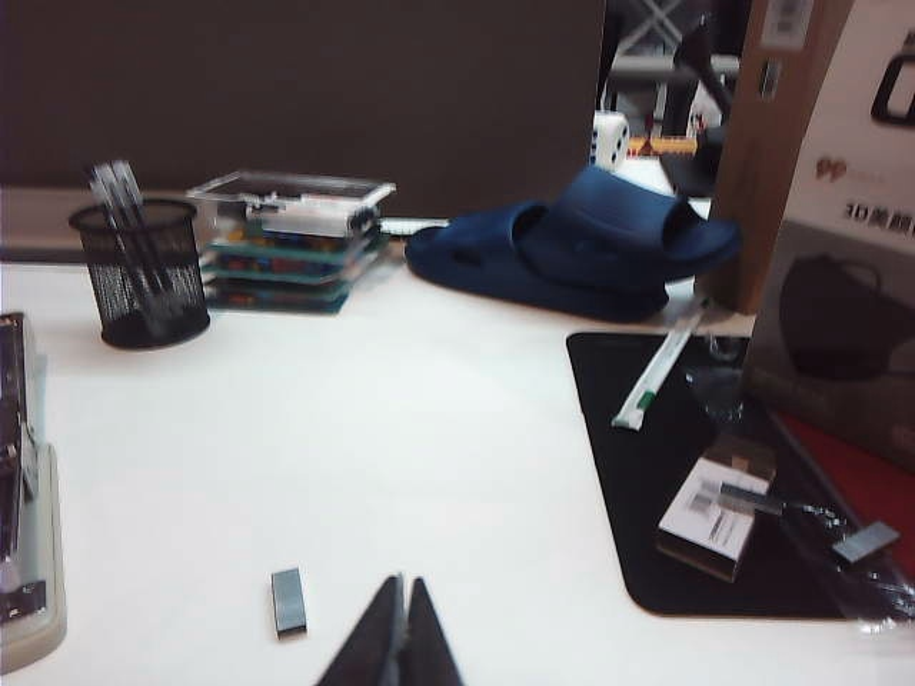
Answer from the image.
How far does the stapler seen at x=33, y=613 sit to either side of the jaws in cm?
Best guess: 17.9 centimeters to the left.

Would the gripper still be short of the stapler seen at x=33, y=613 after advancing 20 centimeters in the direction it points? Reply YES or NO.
NO

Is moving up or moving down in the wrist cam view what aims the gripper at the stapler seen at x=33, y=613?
Nudge it down.

